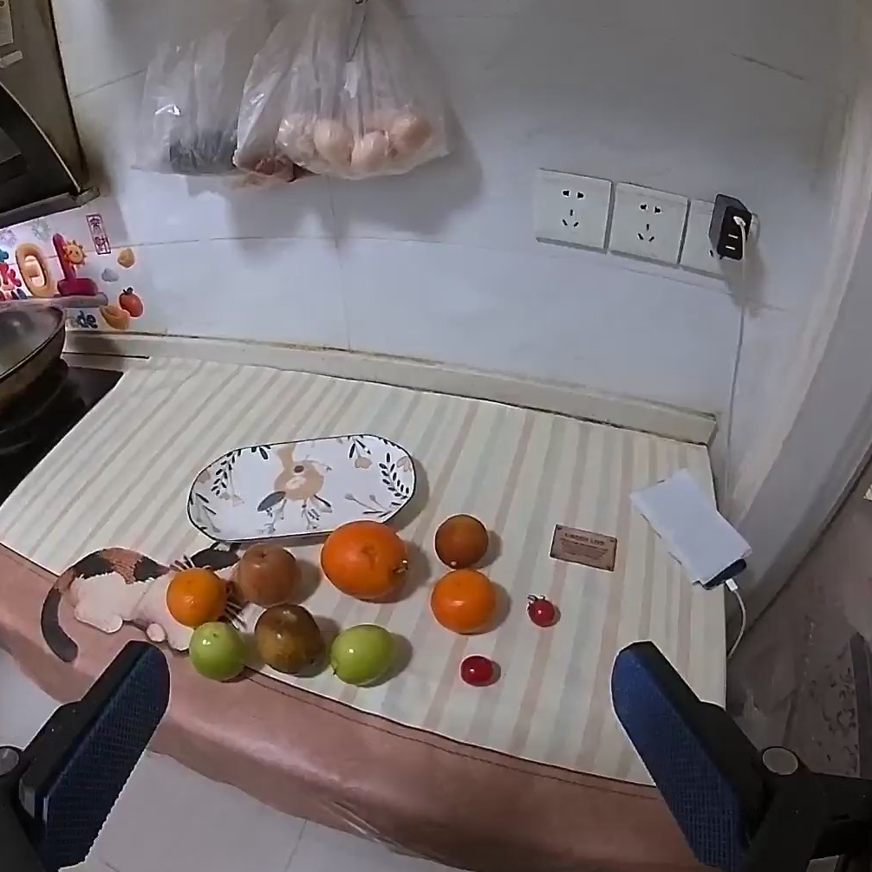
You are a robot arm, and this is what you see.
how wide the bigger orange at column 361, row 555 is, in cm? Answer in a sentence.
In reality, the bigger orange at column 361, row 555 is 8.5 cm wide.
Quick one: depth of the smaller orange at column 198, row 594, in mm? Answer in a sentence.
From the viewpoint of this photo, the smaller orange at column 198, row 594 is 511 mm away.
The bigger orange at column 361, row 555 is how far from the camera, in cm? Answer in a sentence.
From the lens, the bigger orange at column 361, row 555 is about 51.0 cm away.
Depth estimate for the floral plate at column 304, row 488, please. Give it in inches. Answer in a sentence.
The floral plate at column 304, row 488 is at a depth of 26.0 in.
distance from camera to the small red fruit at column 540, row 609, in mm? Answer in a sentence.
Along the camera's viewing axis, the small red fruit at column 540, row 609 is 511 mm out.
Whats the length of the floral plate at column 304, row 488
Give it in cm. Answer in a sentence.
The estimate for the length of the floral plate at column 304, row 488 is 28.3 cm.
